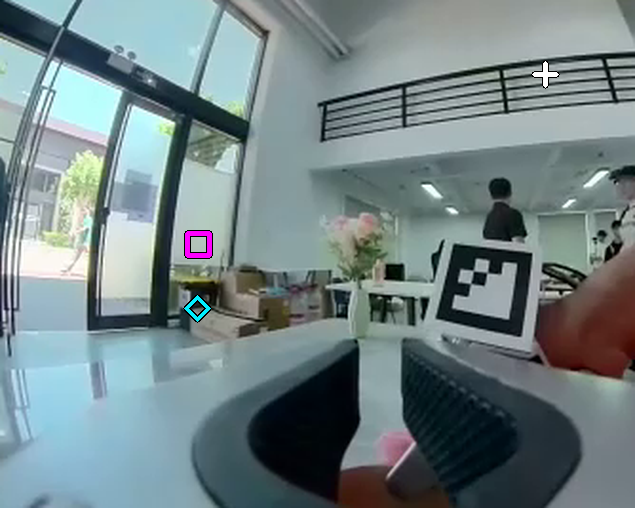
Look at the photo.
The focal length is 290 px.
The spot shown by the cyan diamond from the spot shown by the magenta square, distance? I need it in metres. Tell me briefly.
Roughly 0.82 metres.
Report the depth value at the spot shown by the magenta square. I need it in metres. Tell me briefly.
About 3.64 metres from the camera.
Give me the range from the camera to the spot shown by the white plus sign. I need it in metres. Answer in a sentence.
The depth is 2.64 metres.
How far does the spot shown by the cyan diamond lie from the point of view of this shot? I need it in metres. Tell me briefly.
Close to 3.29 metres.
